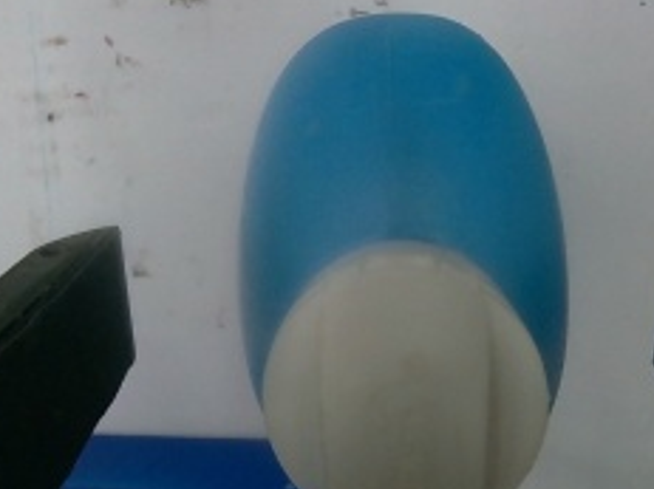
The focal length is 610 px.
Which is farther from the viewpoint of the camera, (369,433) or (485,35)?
(485,35)

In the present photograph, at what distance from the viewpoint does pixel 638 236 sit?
0.247 meters

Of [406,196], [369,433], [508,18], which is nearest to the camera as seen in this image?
[369,433]

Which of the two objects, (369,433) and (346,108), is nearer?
(369,433)

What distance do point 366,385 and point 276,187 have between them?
0.134 ft

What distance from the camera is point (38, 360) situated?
0.073 metres

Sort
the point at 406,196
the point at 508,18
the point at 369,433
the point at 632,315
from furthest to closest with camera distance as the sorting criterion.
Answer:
the point at 632,315 → the point at 508,18 → the point at 406,196 → the point at 369,433

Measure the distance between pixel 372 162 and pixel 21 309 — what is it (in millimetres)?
50

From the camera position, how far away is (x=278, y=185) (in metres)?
0.095

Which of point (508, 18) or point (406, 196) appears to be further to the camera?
point (508, 18)

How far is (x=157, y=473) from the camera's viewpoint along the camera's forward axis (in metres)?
0.259

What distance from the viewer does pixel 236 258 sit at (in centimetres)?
26.6

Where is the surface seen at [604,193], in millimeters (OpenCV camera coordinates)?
(112, -21, 245)

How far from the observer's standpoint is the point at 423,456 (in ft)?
0.209

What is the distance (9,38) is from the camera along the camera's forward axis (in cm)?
25.3

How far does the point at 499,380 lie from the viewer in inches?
2.71

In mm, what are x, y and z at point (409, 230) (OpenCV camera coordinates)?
(11, -2, 83)

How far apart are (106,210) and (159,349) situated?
0.218 ft

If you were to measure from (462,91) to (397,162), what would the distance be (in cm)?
1.7

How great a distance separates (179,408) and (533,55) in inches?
8.50

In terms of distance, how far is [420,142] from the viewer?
89mm

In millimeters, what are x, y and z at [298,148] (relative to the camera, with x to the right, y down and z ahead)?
(-4, -15, 95)
